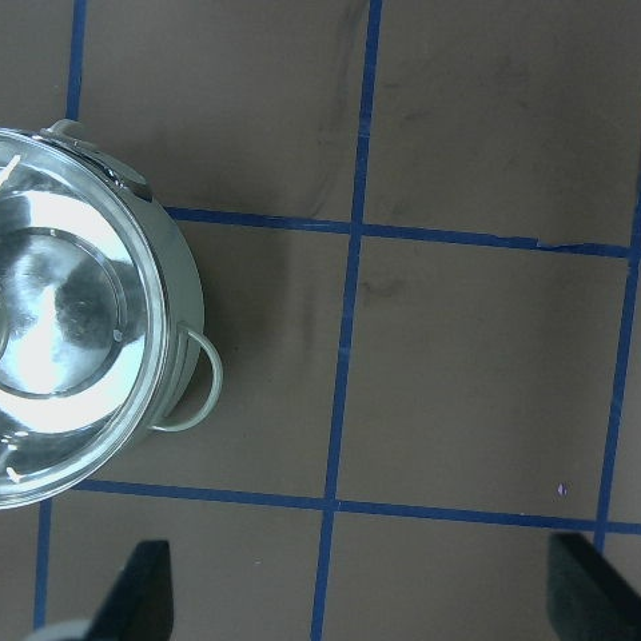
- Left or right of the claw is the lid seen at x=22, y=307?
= left
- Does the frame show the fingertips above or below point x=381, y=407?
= below
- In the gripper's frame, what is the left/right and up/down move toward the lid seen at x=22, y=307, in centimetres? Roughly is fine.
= left 22, up 4
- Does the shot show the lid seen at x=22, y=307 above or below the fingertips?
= above
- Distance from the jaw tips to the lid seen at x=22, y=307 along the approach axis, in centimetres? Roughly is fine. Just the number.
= 28
